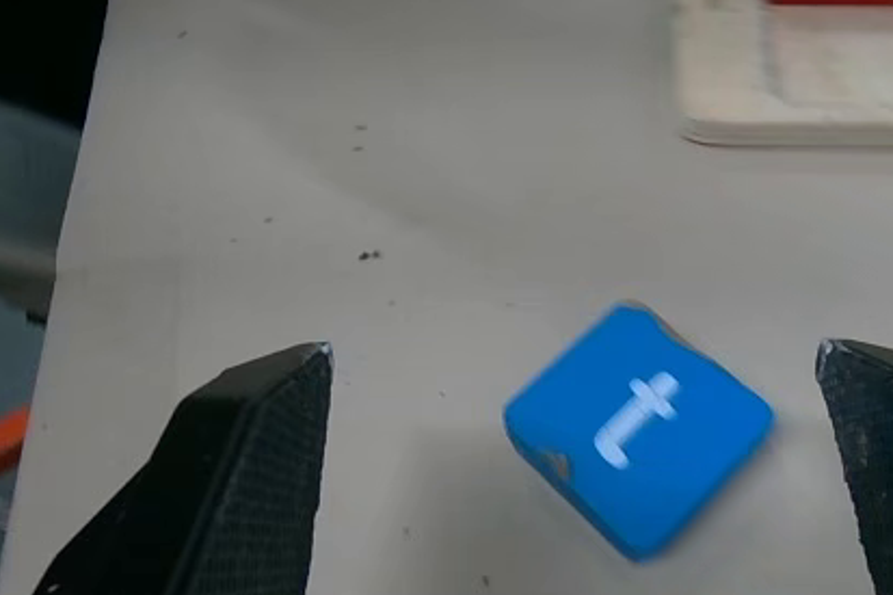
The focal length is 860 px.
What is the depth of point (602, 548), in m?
0.124
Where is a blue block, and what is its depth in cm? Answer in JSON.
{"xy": [632, 422], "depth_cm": 12.6}
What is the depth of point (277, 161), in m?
0.171
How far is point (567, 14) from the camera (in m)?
0.186
